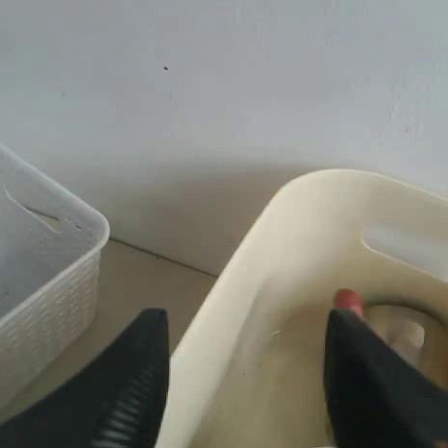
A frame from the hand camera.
* **finger-to-tall cream plastic bin at (245, 399) gap:** 198 mm
